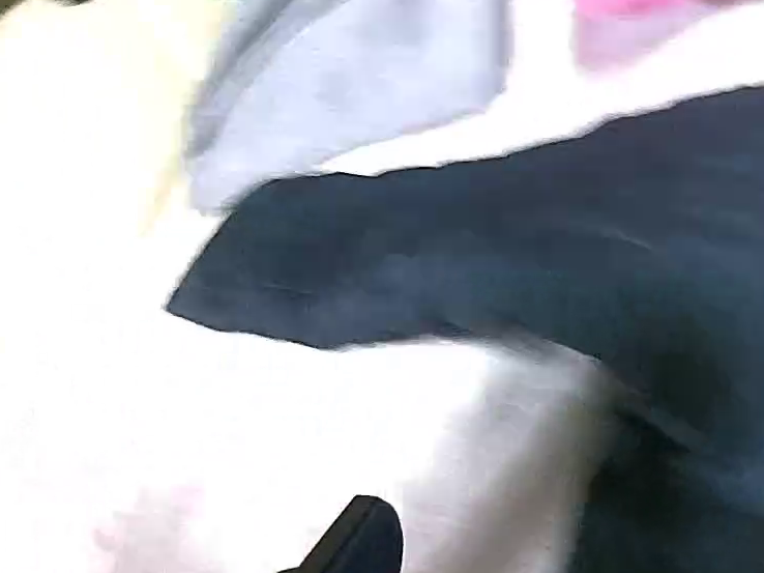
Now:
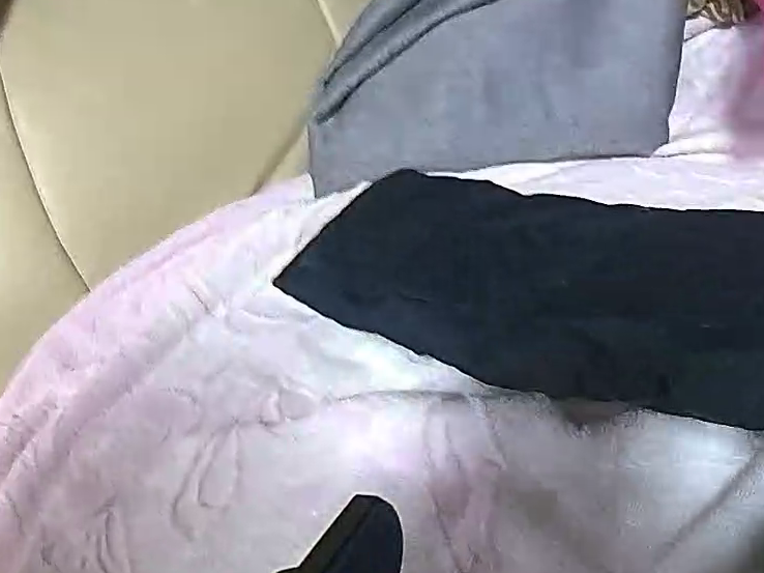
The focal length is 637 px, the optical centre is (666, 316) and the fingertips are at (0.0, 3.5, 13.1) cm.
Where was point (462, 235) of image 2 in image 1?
[320, 228]
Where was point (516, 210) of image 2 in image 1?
[364, 192]
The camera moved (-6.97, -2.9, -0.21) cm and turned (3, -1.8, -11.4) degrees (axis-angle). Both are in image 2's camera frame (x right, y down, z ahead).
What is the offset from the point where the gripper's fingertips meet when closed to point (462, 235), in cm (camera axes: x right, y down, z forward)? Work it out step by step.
Match in image 1: (320, 228)
Lens distortion: too large to triangulate
Depth by eye ≈ 30.8 cm
Right of the camera ≈ -10.3 cm
Down from the camera ≈ -4.1 cm
Offset = (right, down, depth) − fingertips = (-10.3, -4.1, 30.8) − (0.0, 3.5, 13.1) = (-10.3, -7.6, 17.7) cm
Would the fingertips close on that exact spot? no
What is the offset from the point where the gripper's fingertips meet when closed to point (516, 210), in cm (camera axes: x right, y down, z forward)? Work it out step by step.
Match in image 1: (364, 192)
Lens distortion: too large to triangulate
Depth by eye ≈ 31.9 cm
Right of the camera ≈ -7.7 cm
Down from the camera ≈ -5.4 cm
Offset = (right, down, depth) − fingertips = (-7.7, -5.4, 31.9) − (0.0, 3.5, 13.1) = (-7.7, -8.9, 18.8) cm
Would the fingertips close on that exact spot? no
